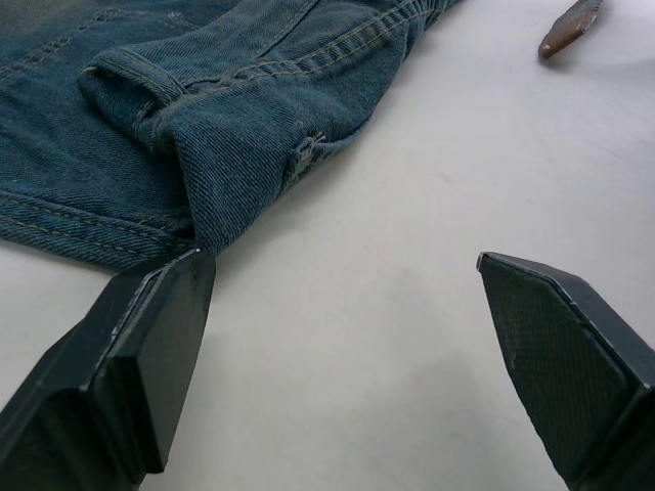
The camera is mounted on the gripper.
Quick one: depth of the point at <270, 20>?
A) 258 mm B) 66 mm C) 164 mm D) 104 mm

C) 164 mm

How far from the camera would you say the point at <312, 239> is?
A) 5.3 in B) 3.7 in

A) 5.3 in

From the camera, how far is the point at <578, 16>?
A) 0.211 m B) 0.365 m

A) 0.211 m

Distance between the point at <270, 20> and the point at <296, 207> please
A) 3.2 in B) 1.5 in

A) 3.2 in

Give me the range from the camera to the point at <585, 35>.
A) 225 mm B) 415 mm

A) 225 mm

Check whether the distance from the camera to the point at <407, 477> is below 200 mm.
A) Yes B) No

A) Yes

